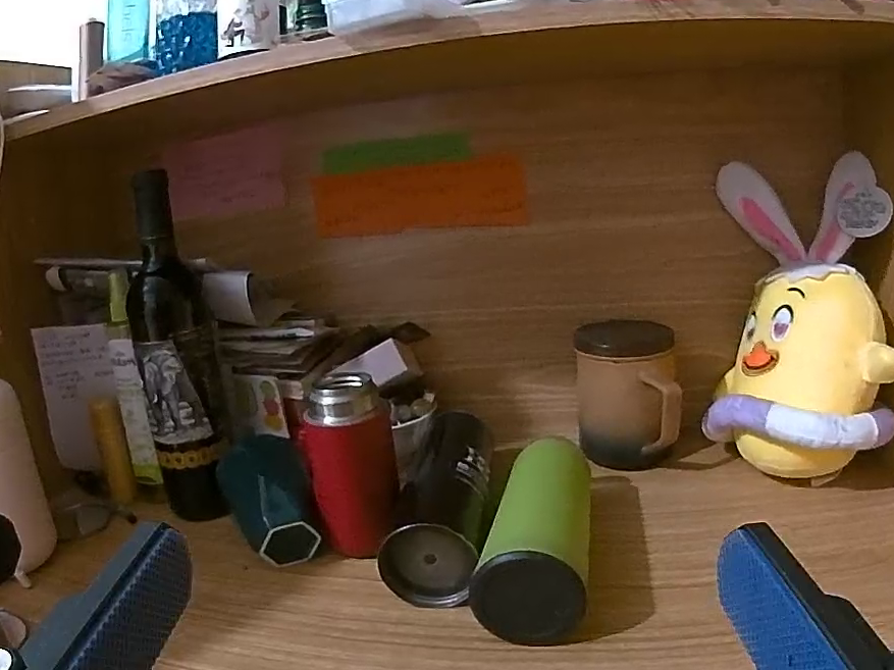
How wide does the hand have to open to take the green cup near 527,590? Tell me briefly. Close to 2.3 inches.
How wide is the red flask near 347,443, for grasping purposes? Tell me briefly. The red flask near 347,443: about 2.4 inches.
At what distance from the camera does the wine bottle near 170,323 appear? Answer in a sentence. It's roughly 18.2 inches from the lens.
